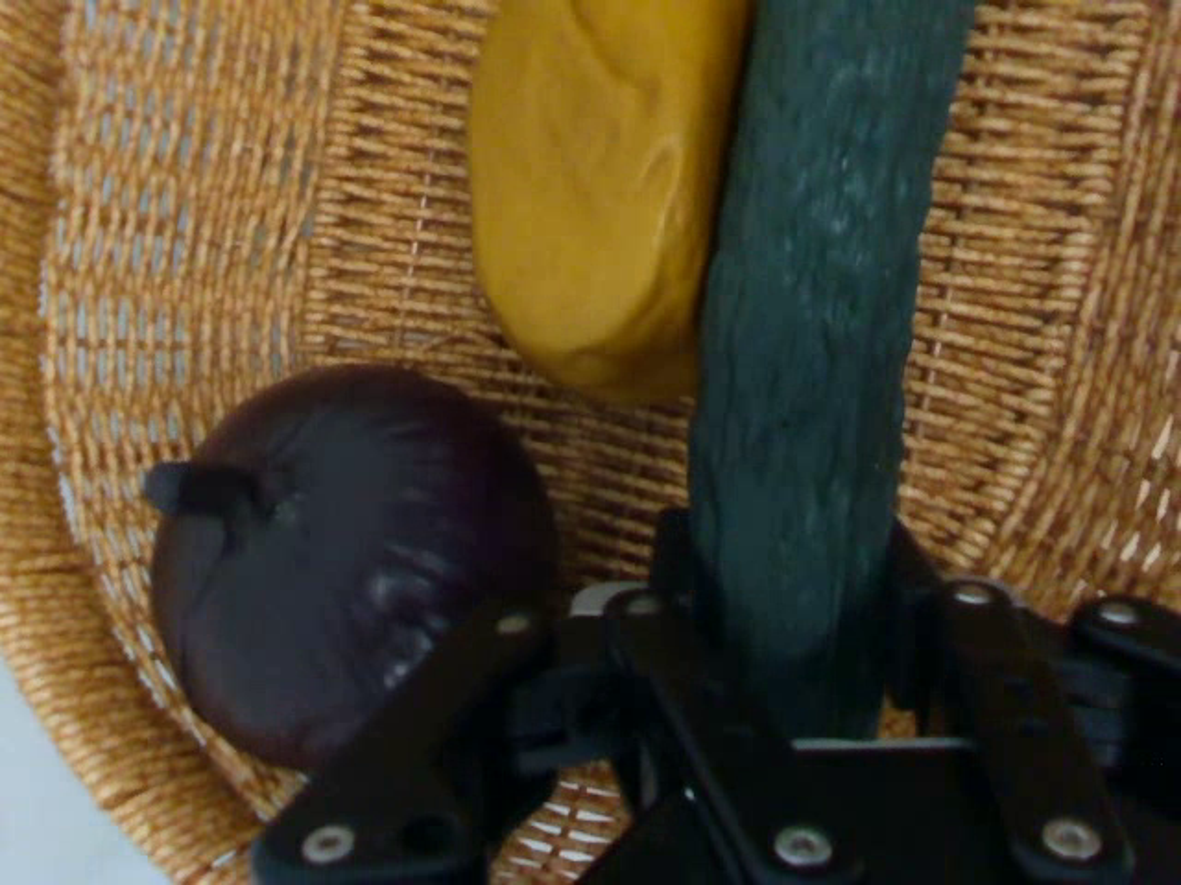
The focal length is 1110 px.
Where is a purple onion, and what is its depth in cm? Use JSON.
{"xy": [342, 554], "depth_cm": 19.9}
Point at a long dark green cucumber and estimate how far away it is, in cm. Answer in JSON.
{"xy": [812, 312], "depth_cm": 15.6}
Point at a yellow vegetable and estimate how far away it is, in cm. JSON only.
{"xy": [593, 183], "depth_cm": 19.9}
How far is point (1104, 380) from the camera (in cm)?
21.8
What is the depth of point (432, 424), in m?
0.211
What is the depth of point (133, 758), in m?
0.219
